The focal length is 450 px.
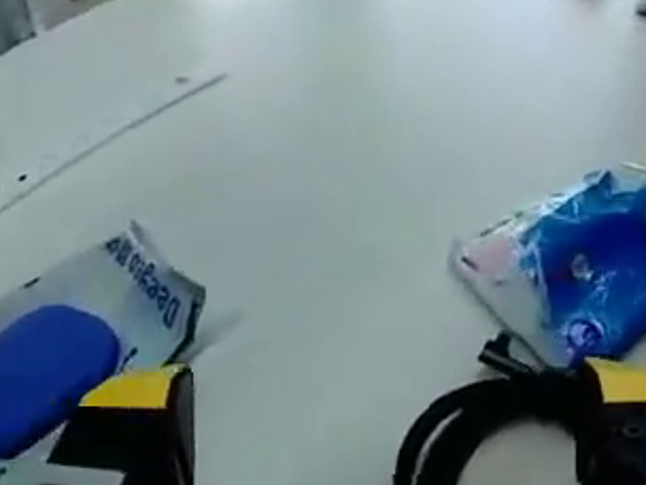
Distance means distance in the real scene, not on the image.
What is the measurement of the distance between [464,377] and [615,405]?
0.402 feet

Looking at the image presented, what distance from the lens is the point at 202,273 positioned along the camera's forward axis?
26.3 centimetres

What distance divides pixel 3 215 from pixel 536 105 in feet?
1.586

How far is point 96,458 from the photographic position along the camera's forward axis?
75mm

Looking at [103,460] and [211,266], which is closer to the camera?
[103,460]

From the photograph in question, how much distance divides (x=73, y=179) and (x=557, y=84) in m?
0.460

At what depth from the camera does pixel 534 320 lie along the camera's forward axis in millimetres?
205

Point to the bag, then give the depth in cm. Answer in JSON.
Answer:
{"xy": [583, 269], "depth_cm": 21.0}

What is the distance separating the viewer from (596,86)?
1.216ft

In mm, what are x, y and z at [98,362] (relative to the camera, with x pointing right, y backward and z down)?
(-118, -211, 66)

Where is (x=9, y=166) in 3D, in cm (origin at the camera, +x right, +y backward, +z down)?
(-32.4, -37.5, -6.3)

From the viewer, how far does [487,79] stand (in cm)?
39.0

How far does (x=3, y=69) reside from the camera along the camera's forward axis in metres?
0.606

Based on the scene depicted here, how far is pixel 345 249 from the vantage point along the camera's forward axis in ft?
0.869

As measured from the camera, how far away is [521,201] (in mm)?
275

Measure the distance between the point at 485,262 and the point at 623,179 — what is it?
0.109 m

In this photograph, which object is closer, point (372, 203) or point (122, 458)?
point (122, 458)

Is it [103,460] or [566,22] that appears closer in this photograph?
[103,460]
